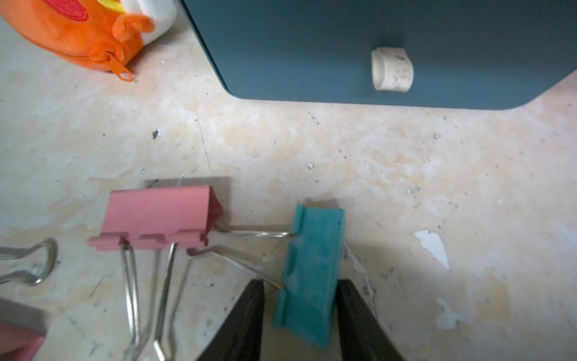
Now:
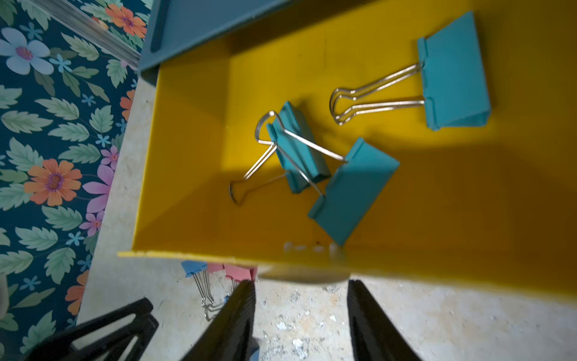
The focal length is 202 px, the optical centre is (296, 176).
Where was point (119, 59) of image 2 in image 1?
out of view
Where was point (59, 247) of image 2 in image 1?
out of view
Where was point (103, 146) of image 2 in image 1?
out of view
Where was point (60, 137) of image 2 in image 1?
out of view
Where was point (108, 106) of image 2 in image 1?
out of view
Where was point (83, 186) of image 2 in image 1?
out of view
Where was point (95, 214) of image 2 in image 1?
out of view
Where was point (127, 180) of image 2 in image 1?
out of view
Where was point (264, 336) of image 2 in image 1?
out of view
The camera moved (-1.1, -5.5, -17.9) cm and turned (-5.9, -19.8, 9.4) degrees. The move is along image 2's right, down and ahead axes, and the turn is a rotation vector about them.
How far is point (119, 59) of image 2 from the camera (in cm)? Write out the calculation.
In image 1: out of view, so can't triangulate
Depth ≈ 62.7 cm
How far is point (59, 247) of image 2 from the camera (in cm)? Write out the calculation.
In image 1: out of view, so can't triangulate
Depth ≈ 51.7 cm
